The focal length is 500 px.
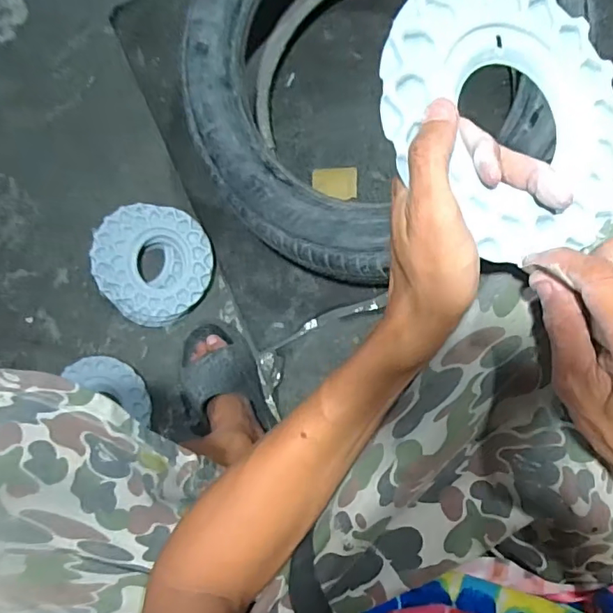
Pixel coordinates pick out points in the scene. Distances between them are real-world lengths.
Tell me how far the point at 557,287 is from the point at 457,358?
82mm

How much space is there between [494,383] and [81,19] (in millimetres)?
929

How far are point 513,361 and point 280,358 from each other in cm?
52.8

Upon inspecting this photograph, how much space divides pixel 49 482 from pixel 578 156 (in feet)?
1.36

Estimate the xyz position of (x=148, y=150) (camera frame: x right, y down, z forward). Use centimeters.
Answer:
(-24.2, -23.7, 89.9)

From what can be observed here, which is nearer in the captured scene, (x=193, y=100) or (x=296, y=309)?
(x=193, y=100)

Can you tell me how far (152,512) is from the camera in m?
0.40

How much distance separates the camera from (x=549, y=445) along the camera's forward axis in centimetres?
31.9

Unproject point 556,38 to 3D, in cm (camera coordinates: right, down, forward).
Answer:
(15.3, -15.8, 31.3)

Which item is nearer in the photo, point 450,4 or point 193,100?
point 450,4

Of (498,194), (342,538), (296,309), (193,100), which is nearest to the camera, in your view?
(498,194)

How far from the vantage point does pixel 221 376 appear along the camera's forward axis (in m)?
0.78

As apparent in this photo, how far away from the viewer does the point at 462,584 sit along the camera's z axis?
33.0 centimetres

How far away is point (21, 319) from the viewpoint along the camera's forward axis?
3.046ft

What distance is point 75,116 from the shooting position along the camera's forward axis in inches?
36.64

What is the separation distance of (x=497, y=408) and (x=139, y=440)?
0.31m

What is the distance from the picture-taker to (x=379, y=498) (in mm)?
311

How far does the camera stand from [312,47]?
0.84 meters

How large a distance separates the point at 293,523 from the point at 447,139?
246mm

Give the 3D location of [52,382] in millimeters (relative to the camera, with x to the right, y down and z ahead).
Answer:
(-193, 65, 415)

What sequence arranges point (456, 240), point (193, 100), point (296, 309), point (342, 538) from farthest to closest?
point (296, 309), point (193, 100), point (342, 538), point (456, 240)

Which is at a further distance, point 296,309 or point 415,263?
point 296,309

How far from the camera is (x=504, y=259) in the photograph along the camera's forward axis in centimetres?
28.0
